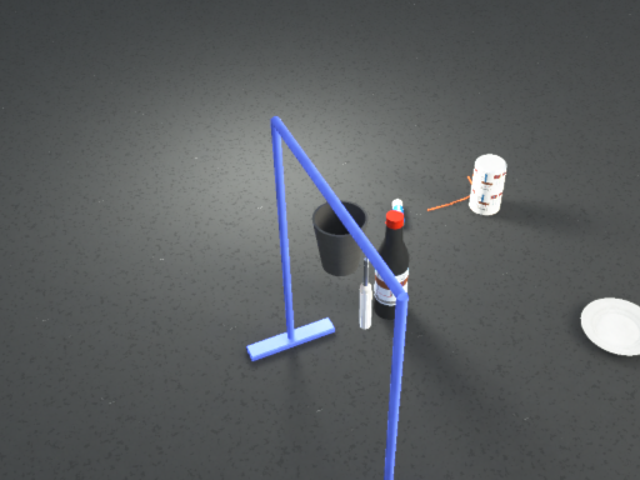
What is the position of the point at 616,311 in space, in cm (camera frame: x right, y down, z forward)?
(56.7, 13.7, 139.5)

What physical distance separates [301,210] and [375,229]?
0.558 feet

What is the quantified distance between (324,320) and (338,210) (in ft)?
1.72

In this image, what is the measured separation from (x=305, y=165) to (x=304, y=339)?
0.48 meters

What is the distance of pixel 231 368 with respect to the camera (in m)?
1.33

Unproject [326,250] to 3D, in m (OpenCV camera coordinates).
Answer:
(0.009, 0.013, 0.920)

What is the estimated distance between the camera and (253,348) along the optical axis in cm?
134.9

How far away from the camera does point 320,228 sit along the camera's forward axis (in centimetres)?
94.5

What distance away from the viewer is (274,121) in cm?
104.4

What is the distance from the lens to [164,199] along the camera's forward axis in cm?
168.3

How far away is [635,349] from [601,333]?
67 mm

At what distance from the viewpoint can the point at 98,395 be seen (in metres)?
1.30

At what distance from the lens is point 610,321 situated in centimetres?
138.0

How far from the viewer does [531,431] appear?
1214 mm

